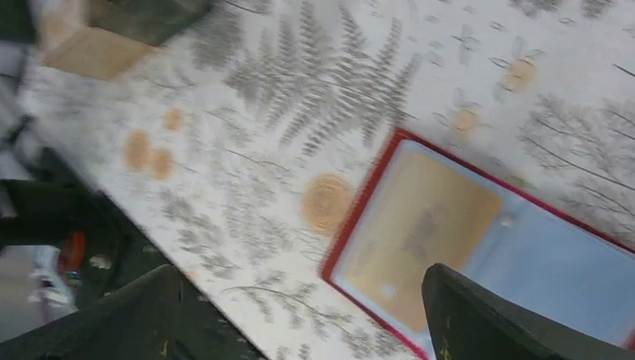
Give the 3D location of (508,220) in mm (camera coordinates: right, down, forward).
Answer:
(95, 21, 236)

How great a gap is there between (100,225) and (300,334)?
0.792 ft

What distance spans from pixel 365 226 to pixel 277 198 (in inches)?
3.09

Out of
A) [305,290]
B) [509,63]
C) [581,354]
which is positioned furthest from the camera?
[305,290]

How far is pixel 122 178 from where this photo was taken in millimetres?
436

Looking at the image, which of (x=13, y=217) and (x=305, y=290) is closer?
(x=305, y=290)

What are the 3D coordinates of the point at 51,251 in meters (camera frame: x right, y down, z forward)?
(-0.289, 0.077, 0.497)

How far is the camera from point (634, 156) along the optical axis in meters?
0.214

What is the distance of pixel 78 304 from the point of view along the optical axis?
17.80 inches

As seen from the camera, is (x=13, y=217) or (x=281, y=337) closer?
(x=281, y=337)

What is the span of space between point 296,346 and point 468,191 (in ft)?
0.497

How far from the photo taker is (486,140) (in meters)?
0.252

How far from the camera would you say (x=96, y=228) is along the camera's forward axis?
1.441ft

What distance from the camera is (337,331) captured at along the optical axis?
29.0 centimetres

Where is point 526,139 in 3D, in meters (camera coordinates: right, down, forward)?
(0.105, -0.020, 0.240)

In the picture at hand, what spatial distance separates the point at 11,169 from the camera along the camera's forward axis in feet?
1.863

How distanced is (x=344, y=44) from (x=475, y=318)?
237 millimetres

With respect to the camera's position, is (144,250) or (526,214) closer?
(526,214)

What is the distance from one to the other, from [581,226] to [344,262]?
12.5 centimetres

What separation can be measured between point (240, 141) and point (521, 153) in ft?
0.642

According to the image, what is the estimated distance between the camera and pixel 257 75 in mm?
350

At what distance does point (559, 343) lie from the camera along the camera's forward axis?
8.1 cm

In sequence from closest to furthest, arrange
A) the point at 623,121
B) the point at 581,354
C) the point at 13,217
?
1. the point at 581,354
2. the point at 623,121
3. the point at 13,217
